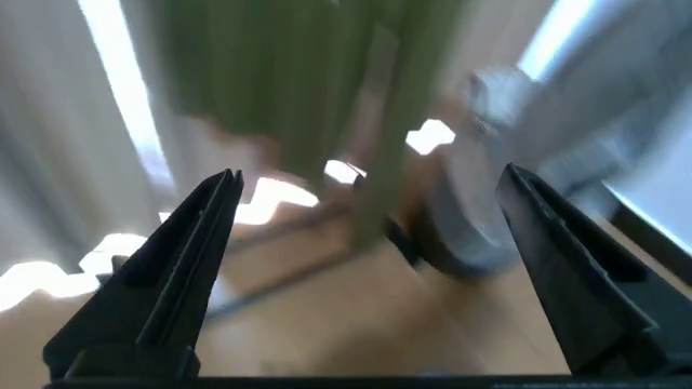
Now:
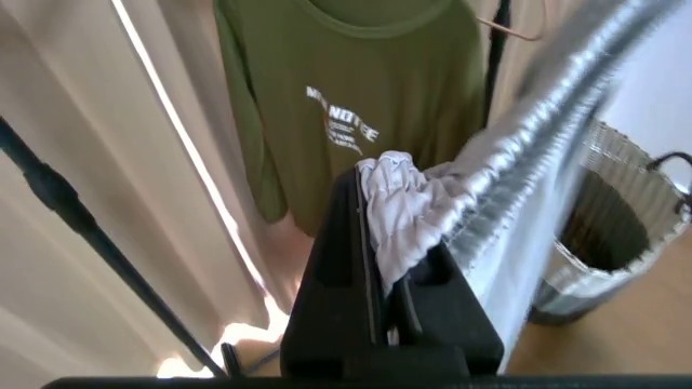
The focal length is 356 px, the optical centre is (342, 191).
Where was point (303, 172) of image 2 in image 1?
[233, 31]
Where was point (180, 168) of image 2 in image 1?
out of view
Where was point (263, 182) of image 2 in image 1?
[181, 43]
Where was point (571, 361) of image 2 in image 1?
[474, 311]
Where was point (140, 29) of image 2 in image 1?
out of view
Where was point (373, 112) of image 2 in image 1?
out of view
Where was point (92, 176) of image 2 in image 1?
out of view
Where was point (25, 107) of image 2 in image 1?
out of view
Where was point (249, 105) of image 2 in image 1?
out of view
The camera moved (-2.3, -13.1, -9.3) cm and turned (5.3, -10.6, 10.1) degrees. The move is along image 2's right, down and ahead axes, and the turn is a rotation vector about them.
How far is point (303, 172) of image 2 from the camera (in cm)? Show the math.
In image 1: (233, 31)
Lens distortion: small
Corrected for the turn = (233, 31) rotated by (-5.3, 10.6, -10.1) degrees = (283, 89)
Shift in y = 89 - 172 = -83 px
Pixels from centre = 89 - 191 = -102 px
Depth = (focal length · move down - pixels from centre · move ahead) / shift = (356 · (-13.1) - (-102) · (-9.3)) / (-83) = (-4663.6 - 948.6) / (-83) = -5612.2 / (-83) = 67.6 cm
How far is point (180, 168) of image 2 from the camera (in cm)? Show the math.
In image 1: out of view, so can't triangulate
Estimated depth ≈ 66.4 cm
